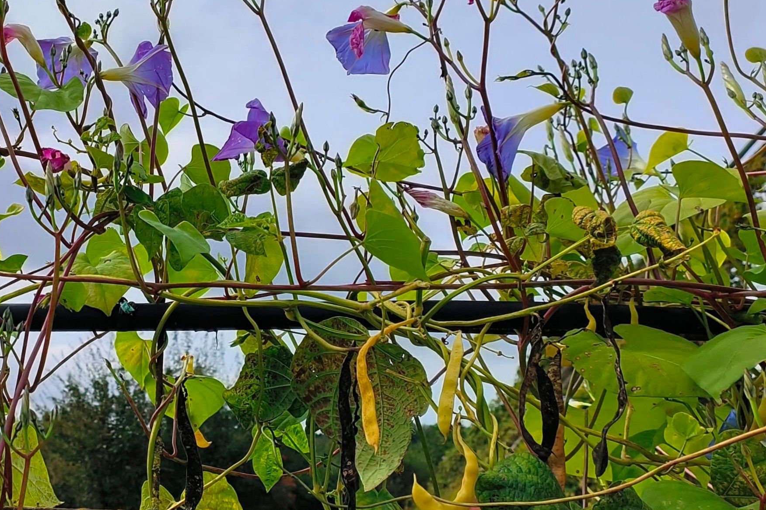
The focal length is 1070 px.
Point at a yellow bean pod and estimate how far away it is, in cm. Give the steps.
Position in the image: (449, 386)
Endpoints: (444, 438), (459, 332)
Apparent span = sqrt((459 - 444)^2 + (438 - 332)^2) = 107 px
Physical span: about 8.1 cm
Depth = focal length * physical span / apparent span = 1070 * 8.1 / 107 = 81.0 cm
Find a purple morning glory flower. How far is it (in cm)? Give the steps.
Position in the image: (508, 137)
Endpoints: (480, 161), (563, 103)
Apparent span = sqrt((563 - 480)^2 + (161 - 103)^2) = 101 px
Physical span: about 10.0 cm
Depth = focal length * physical span / apparent span = 1070 * 10.0 / 101 = 105.9 cm
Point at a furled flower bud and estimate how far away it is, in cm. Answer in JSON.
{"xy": [681, 18], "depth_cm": 105.8}
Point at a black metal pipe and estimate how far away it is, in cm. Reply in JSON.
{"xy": [279, 316], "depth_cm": 92.2}
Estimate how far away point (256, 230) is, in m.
0.925
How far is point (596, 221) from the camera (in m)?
0.884
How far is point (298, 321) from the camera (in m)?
0.909
